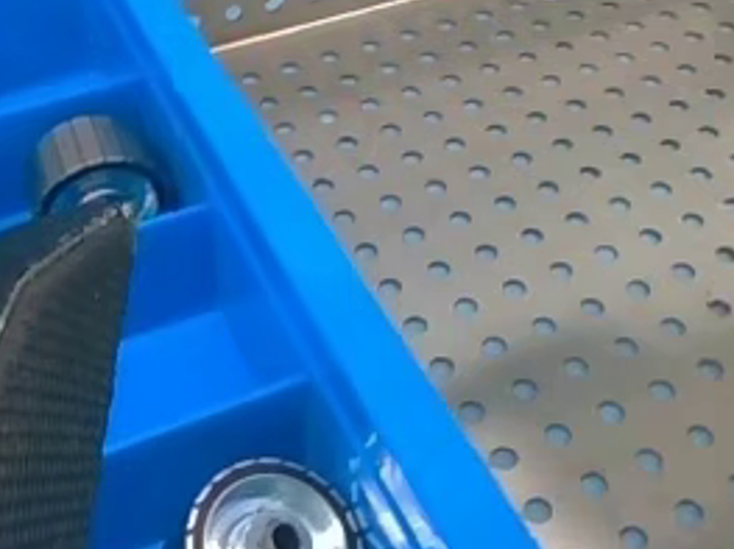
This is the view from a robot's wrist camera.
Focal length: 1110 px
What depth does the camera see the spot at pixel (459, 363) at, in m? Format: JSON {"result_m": 0.274}
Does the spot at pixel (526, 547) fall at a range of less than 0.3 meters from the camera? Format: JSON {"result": true}
